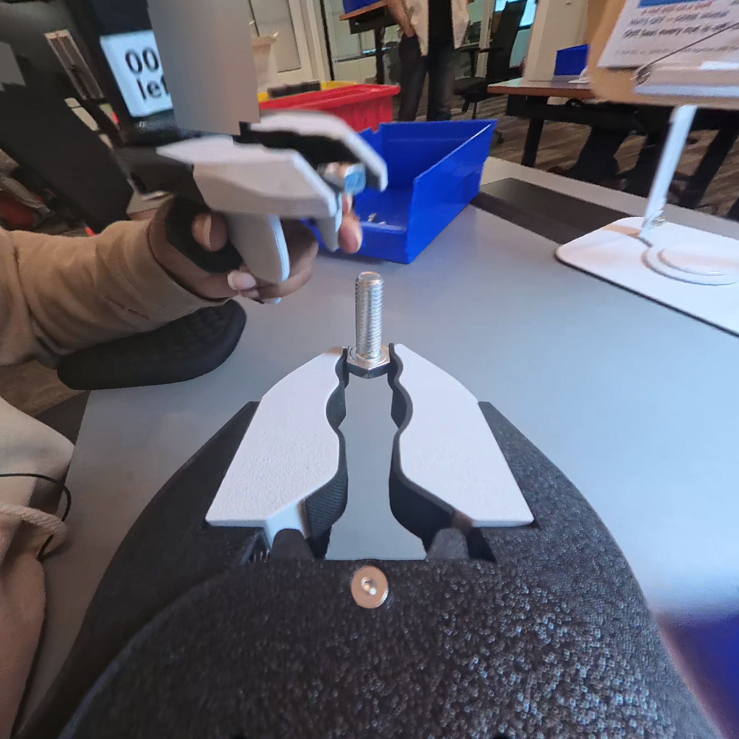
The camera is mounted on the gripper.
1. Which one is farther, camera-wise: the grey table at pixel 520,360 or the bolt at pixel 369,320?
the grey table
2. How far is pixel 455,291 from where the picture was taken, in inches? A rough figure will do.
14 inches
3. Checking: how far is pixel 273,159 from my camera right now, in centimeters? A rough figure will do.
11 centimeters
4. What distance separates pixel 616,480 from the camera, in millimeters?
194 millimeters
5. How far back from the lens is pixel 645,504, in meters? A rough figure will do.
0.18 meters
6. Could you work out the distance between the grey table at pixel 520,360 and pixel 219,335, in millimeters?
290 millimeters
